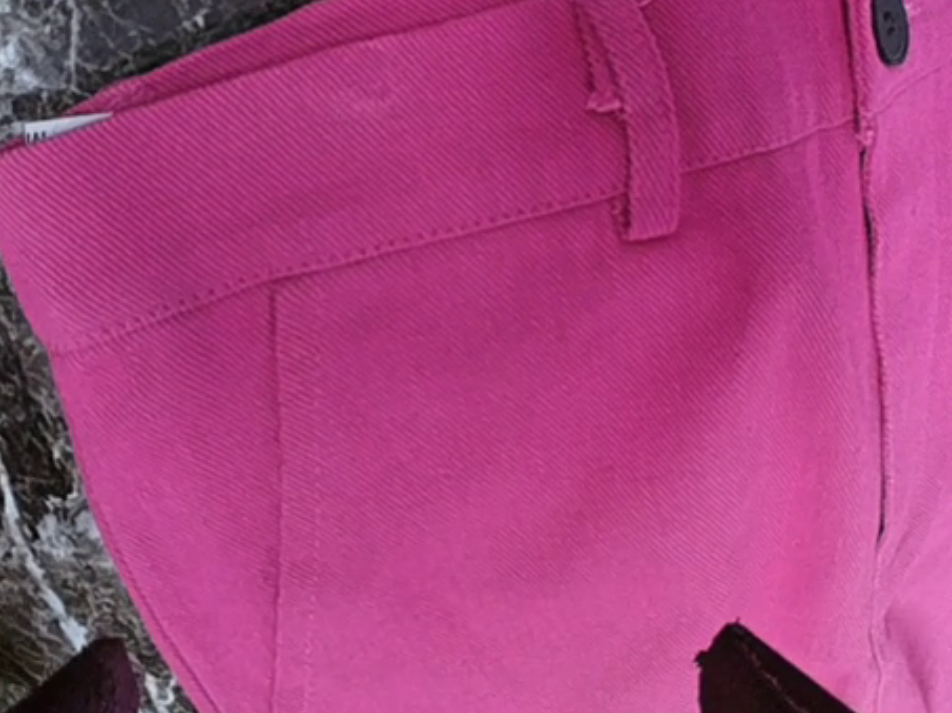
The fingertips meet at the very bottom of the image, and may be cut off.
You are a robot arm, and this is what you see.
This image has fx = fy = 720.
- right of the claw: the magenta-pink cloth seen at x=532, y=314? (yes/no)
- Yes.
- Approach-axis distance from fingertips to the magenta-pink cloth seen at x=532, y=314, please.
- I'd say 6.9cm.
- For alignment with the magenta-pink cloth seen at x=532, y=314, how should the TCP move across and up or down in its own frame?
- It's 2.3cm to the right and 2.5cm up in the gripper's frame.
